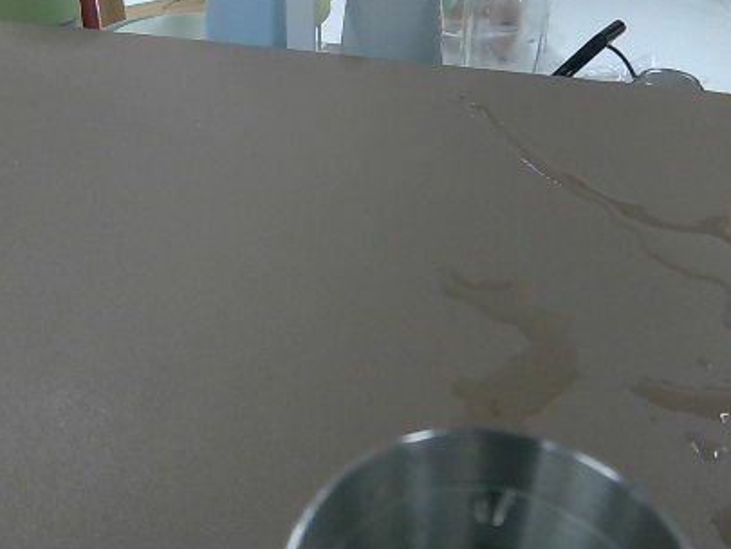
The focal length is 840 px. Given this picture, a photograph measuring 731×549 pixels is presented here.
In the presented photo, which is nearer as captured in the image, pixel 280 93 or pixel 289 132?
pixel 289 132

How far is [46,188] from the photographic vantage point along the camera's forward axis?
1.273ft

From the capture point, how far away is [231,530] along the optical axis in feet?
0.778

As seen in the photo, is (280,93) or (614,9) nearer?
(280,93)

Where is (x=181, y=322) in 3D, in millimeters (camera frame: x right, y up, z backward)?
(-67, -17, -311)

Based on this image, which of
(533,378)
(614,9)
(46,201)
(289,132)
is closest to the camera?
(533,378)

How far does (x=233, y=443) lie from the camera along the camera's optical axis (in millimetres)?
263

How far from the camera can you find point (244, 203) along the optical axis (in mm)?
381

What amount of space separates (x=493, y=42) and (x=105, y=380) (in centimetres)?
37.8

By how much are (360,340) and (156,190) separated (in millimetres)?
141

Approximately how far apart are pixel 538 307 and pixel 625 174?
12.6 centimetres

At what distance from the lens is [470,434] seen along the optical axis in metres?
0.205

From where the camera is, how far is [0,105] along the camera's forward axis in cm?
45.9

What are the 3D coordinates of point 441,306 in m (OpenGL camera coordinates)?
(0.029, -0.012, -0.321)

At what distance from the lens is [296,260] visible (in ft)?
1.129

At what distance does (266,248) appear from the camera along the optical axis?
0.351m

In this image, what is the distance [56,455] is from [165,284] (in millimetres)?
89

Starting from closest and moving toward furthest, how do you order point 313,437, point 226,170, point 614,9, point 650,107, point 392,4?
1. point 313,437
2. point 226,170
3. point 650,107
4. point 392,4
5. point 614,9

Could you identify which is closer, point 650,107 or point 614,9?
point 650,107

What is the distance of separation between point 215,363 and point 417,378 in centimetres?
7.0

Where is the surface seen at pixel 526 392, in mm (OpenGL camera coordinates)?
(54, -40, -283)

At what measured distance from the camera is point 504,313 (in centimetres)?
31.8

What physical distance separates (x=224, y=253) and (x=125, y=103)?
163mm
